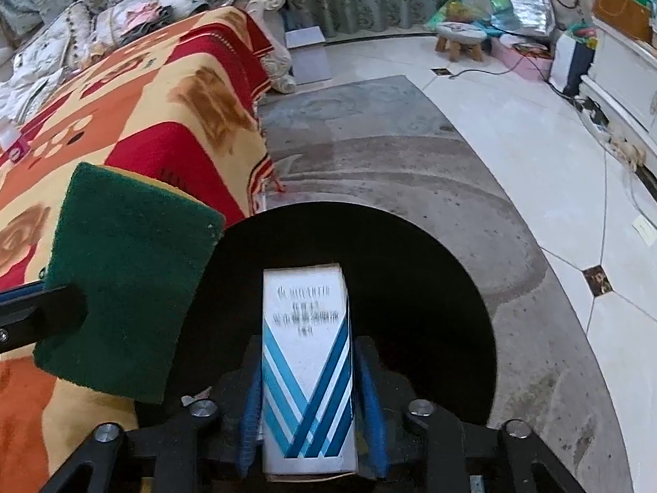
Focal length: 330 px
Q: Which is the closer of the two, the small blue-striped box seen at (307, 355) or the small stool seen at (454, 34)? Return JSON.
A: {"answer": "small blue-striped box"}
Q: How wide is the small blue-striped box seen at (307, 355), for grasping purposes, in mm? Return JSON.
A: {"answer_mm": 27}
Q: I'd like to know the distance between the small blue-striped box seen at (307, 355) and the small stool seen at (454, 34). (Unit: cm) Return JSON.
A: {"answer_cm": 171.1}
